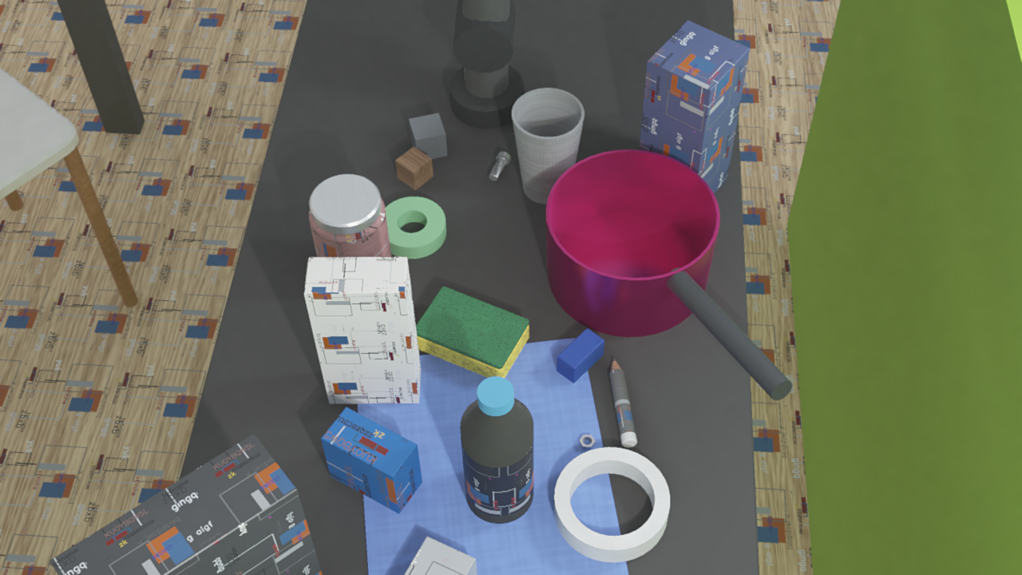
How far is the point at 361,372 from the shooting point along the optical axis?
3.901 feet

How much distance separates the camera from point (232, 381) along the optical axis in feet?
4.109

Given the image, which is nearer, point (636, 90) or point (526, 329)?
point (526, 329)

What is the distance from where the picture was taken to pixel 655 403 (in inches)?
48.43

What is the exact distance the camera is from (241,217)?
263.1 cm

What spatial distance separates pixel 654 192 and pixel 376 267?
363mm

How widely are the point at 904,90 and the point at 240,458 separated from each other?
3.578 ft

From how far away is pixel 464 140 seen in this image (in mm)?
1450

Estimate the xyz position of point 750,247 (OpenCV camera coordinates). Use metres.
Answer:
(0.479, -0.081, 2.565)

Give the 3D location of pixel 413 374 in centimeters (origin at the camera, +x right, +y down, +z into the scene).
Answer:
(-9.0, 8.1, 119.1)

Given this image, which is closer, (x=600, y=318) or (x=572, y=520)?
(x=572, y=520)

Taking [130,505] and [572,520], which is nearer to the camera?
[572,520]

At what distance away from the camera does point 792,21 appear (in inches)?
117.31

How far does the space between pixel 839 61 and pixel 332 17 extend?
94.3 cm

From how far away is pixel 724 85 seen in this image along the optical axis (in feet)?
4.100

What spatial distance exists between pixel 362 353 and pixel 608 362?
0.823 ft

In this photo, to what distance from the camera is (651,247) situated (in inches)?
52.92
